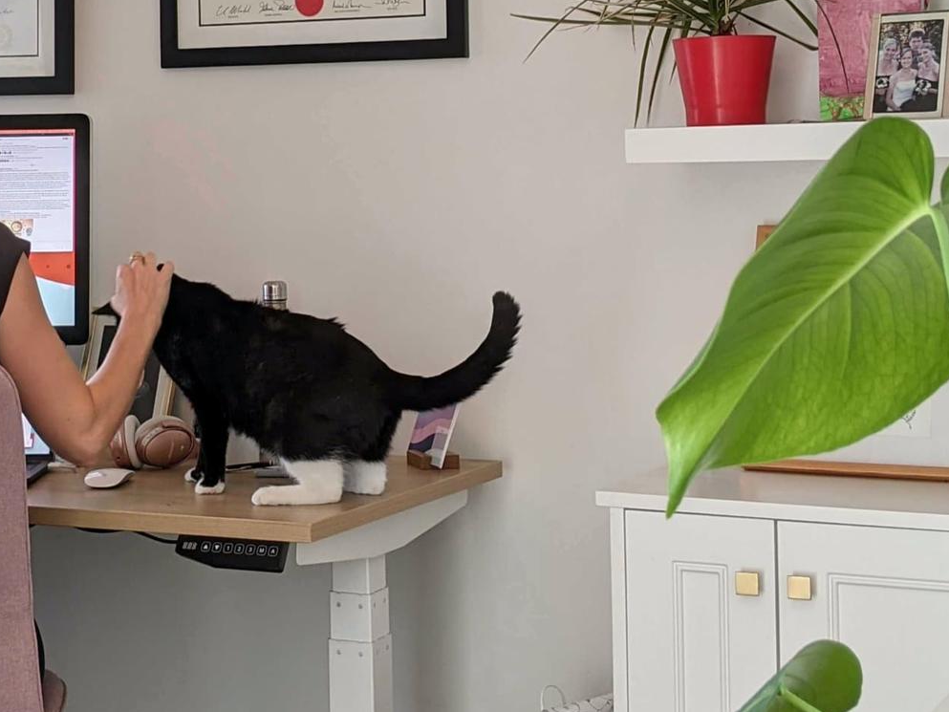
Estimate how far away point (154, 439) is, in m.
2.412
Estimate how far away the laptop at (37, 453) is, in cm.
244.3
